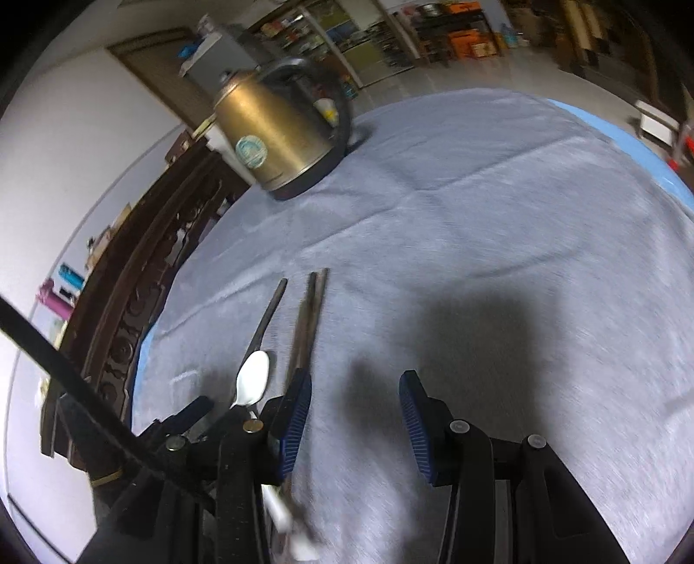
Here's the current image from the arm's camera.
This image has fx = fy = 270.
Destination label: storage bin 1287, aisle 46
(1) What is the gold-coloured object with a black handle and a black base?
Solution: An electric kettle.
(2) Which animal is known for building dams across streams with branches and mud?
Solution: The beaver.
(3) does the spot at pixel <318, 293> sit further than 30 cm away from the lens
True or false?
Solution: false
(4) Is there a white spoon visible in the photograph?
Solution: Yes, a white spoon is visible near the gripper.
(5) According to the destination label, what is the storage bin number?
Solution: The storage bin number is 1287.
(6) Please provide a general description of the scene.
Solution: A black gripper is positioned above a table covered with a greyish cloth, on which lie a white spoon and several slender brown sticks. A gold-coloured kettle stands further back on the table. A dark carved wooden chair back and a cluttered room are visible in the background.
(7) Estimate how far from the lens the spoon at <254, 378> is. [centimeters] Round it.
Solution: roughly 22 cm
